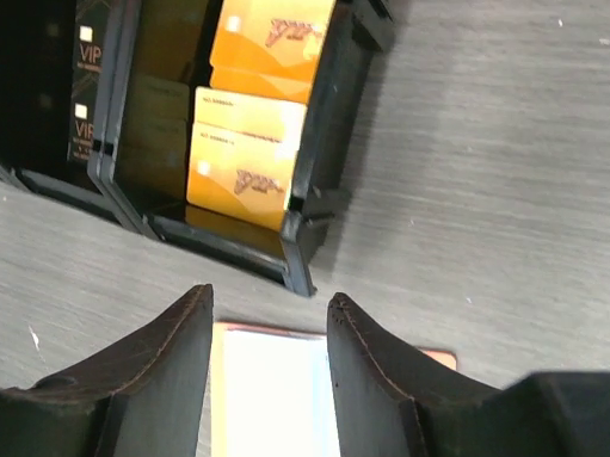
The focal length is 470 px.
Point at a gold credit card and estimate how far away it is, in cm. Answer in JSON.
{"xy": [241, 173], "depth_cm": 28.9}
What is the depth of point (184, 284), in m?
0.33
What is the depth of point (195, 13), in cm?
27.1
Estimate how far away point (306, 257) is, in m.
0.24
